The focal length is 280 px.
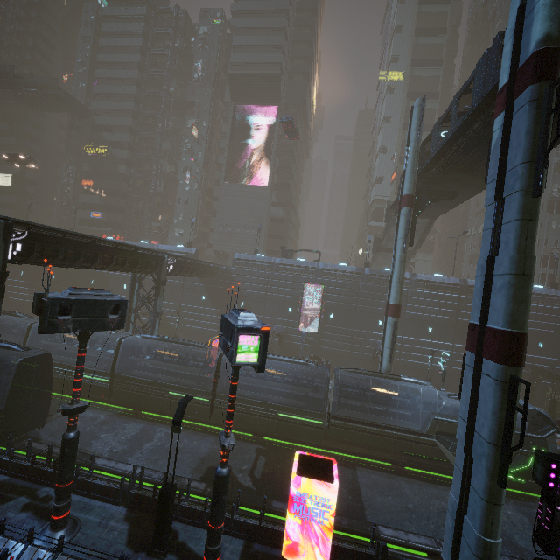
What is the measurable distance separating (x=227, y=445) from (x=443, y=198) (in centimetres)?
2400

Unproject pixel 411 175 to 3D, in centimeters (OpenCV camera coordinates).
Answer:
(1073, -852, 2281)

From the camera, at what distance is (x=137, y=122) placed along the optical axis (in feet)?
176

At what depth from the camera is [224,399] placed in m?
20.4

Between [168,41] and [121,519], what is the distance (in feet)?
238

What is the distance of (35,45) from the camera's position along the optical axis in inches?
2297

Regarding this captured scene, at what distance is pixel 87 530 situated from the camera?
11.2 meters

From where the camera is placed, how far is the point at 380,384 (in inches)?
919

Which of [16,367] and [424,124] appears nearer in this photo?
[16,367]

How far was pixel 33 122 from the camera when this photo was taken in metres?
59.7

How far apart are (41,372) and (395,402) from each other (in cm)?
2265

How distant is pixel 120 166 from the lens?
5225cm

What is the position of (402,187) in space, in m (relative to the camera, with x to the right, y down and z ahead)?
(10.45, -7.85, 23.80)

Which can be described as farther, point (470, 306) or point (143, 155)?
point (143, 155)

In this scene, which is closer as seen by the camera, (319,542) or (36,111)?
(319,542)

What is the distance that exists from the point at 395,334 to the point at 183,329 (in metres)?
28.8

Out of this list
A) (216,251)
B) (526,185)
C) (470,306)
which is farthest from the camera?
(216,251)

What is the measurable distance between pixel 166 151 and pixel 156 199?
926 centimetres

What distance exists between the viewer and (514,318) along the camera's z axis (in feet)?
28.8

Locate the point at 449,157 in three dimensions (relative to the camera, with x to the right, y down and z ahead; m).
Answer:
(11.33, -8.23, 18.73)

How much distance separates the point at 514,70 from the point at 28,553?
23679 mm

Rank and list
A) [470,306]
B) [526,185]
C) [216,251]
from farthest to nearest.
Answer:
1. [216,251]
2. [470,306]
3. [526,185]

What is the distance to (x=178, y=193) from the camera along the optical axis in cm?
5366
